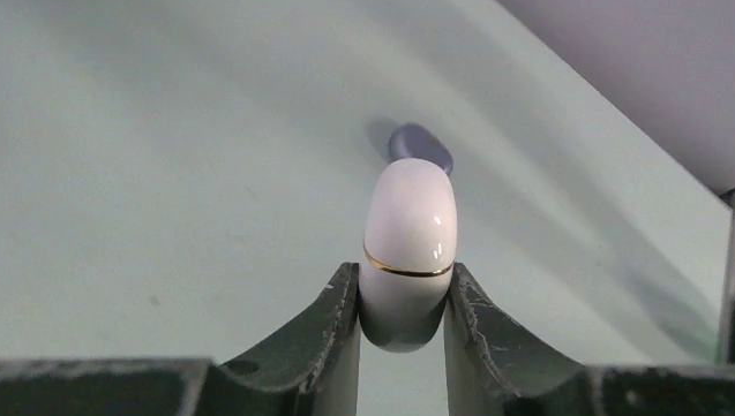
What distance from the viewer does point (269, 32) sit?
47.6 centimetres

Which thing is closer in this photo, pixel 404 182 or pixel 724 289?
pixel 404 182

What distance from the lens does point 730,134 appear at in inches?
25.82

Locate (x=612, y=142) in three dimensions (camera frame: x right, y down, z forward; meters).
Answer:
(0.318, -0.086, 0.619)

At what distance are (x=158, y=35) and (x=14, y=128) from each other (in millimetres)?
135

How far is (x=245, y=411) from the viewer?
1.76 inches

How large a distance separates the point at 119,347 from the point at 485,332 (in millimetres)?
279

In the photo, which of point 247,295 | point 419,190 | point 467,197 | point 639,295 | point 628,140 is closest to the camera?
point 419,190

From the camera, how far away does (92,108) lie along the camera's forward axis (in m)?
0.373

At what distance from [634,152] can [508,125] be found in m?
0.210

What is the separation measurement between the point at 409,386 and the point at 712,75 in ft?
1.950

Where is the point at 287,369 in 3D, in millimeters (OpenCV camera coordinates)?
(-12, 24, 76)

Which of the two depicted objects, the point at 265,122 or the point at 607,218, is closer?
the point at 265,122

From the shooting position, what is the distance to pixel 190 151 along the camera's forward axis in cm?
38.6

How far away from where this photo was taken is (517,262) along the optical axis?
45.7 centimetres

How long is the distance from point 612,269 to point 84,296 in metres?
0.469

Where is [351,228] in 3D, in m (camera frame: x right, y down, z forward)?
(-0.012, 0.017, 0.406)

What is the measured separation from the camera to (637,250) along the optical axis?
1.750 feet

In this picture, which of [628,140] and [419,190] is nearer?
[419,190]

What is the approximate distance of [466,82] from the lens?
0.557m

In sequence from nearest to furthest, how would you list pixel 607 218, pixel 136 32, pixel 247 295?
pixel 247 295, pixel 136 32, pixel 607 218

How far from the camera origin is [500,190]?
0.493 meters

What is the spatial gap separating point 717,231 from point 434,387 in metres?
0.498
